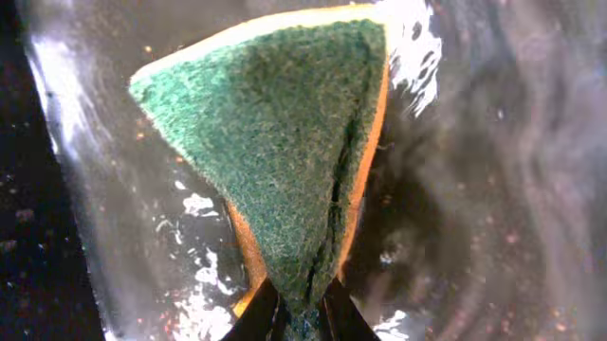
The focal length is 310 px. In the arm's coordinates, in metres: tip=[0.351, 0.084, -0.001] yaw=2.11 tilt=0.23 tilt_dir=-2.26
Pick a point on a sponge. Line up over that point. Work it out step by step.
Sponge: at (284, 142)
Spot straight below the gripper: (300, 277)
Error right in the picture ≈ -0.004 m
Error up in the picture ≈ 0.044 m
Picture right, in the arm's axes = (cos(yaw), sin(yaw)) = (cos(2.11), sin(2.11)) = (-0.513, 0.858)
Picture up, in the arm's axes = (-sin(yaw), cos(yaw)) = (-0.858, -0.513)
Move = error right × picture right + error up × picture up = -0.004 × (-0.513, 0.858) + 0.044 × (-0.858, -0.513) = (-0.036, -0.026) m
New position = tip + move = (0.351, 0.084) + (-0.036, -0.026) = (0.315, 0.058) m
Distance to move = √((-0.036)² + (-0.026)²) = 0.044 m
Lined up before moving (within 0.02 m)? 0.044 ≥ 0.02, so no
